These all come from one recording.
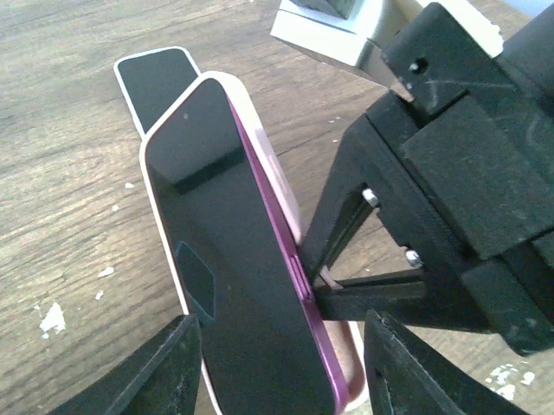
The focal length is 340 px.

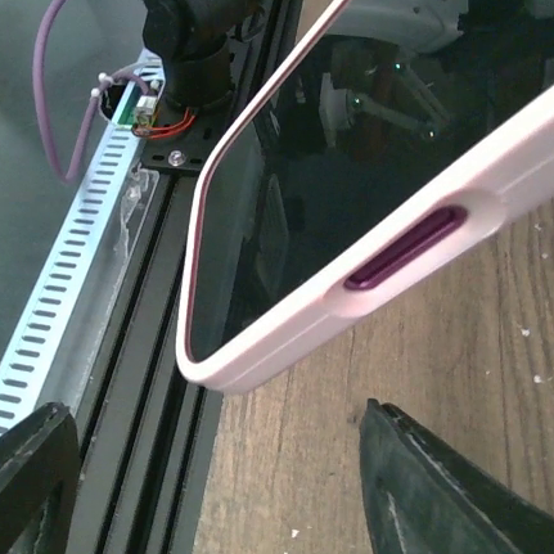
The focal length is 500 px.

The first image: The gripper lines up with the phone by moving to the left.
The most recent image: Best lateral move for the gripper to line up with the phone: right.
